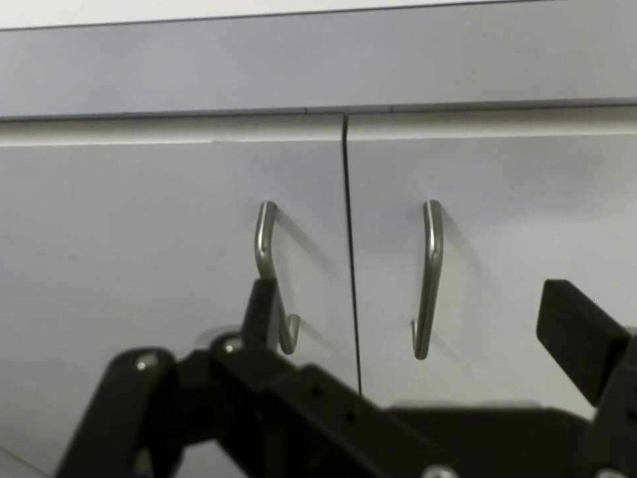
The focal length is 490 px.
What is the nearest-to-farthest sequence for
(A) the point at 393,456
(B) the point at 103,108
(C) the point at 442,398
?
(A) the point at 393,456, (B) the point at 103,108, (C) the point at 442,398

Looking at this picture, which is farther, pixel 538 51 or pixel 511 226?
pixel 511 226

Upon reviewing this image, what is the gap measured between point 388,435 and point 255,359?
41 mm

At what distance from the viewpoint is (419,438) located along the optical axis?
0.08m

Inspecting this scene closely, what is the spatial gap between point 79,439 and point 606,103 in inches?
8.53

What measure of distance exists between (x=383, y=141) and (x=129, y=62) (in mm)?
113

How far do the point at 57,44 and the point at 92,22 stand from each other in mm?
21

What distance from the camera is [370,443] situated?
0.250 ft

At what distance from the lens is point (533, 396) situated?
1.160 feet

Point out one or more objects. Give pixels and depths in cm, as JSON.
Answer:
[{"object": "door", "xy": [551, 200], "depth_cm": 22.3}]

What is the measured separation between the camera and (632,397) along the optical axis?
0.09 m

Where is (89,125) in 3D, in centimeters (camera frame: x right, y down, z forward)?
(-11.5, -5.7, 24.5)

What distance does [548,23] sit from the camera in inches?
6.82

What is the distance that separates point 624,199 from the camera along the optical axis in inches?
8.62

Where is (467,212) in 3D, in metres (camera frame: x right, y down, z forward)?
(0.071, -0.013, 0.234)

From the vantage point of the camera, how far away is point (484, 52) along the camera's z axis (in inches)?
7.23

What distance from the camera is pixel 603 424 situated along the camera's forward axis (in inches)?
3.19

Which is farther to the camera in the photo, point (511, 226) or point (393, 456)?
point (511, 226)
